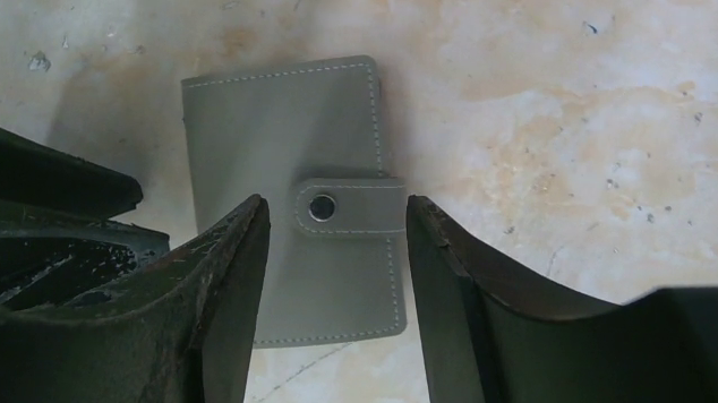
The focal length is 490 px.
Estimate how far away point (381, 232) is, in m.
0.178
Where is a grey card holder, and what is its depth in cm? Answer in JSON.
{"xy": [287, 136], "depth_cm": 17.8}
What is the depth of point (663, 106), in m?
0.188
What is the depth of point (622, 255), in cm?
19.3
